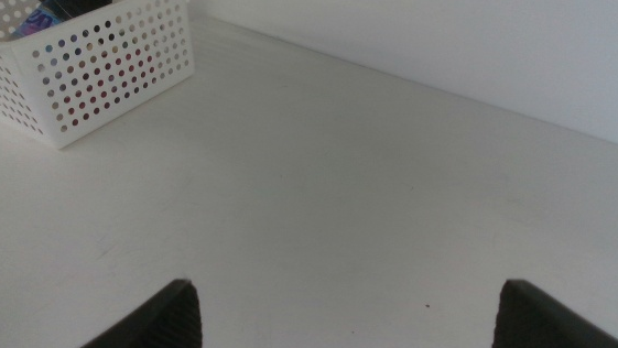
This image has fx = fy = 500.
Work out how far the dustbin at (105, 58) is from the camera's viewpoint. [cm] Leave out the unit. 61
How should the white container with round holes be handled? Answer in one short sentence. Grip it gently by the rim and keep it level so the things inside don't spill.
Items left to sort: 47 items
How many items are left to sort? 47 items
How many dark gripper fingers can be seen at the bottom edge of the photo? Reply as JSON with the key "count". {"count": 2}
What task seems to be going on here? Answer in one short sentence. The gripper seems to be moving items into or out of a container on a pale surface, though it holds nothing right now.
Tell me the distance from the viewpoint to point (484, 149). [cm] Leave out the unit. 60
